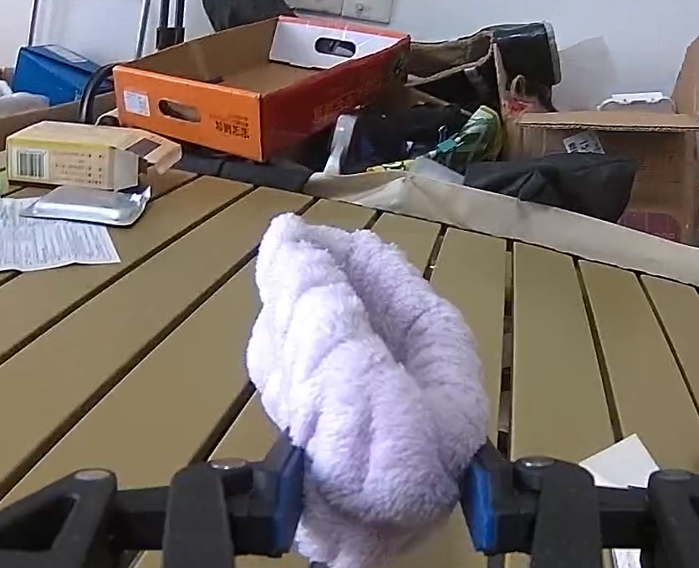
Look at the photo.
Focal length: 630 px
Input: How far away from the viewer does the spot at pixel column 549, row 167 sit, in meters?
Output: 0.549 metres
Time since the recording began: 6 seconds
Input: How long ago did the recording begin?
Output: 6 seconds ago
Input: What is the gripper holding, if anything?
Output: It is holding a soft, fluffy, pale purple piece of fabric.
Input: Estimate how far from the lens the spot at pixel column 667, row 176 is. Give it in meters.
Output: 0.630 metres
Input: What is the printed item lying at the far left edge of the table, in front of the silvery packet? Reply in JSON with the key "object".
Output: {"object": "sheet of paper"}
Input: Estimate the distance between the camera and the small box seen at column 80, row 155. Give it in meters.
Output: 0.487 metres
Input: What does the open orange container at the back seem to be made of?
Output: It seems to be made of cardboard.
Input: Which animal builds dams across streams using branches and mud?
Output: Beavers build dams across streams using branches and mud.
